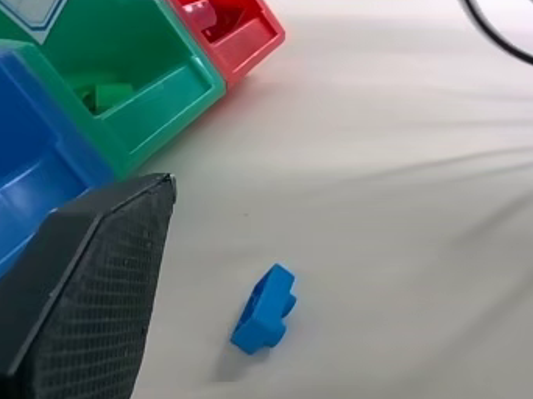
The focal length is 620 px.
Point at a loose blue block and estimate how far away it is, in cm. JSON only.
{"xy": [262, 309], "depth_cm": 21.7}
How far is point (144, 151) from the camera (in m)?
0.288
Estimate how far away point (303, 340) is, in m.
0.228
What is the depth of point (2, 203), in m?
0.215
